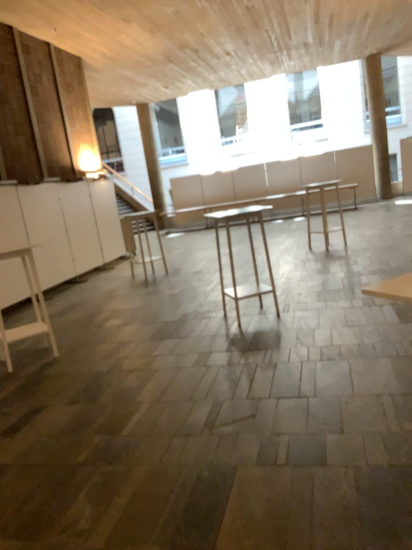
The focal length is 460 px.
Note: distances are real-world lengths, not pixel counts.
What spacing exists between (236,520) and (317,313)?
2.97 meters

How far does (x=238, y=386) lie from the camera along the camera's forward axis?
11.5ft

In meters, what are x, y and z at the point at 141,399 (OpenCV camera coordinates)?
(-0.48, 1.00, 3.52)

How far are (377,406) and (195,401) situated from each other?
4.09 feet

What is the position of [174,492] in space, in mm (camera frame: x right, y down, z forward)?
(-161, 1147, 2377)

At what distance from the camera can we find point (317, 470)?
2.37 meters

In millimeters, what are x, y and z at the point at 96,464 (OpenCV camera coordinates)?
(-647, 1163, 2756)

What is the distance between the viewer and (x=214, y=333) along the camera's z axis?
15.7 ft

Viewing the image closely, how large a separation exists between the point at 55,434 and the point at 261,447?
147 cm

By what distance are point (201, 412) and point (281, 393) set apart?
0.59 m

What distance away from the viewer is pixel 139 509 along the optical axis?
2295mm

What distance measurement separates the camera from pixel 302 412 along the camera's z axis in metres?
2.98

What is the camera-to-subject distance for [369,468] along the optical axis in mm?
2340

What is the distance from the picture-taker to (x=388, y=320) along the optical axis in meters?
4.39

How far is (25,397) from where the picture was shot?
3889mm

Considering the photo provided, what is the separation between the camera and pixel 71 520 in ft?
7.54
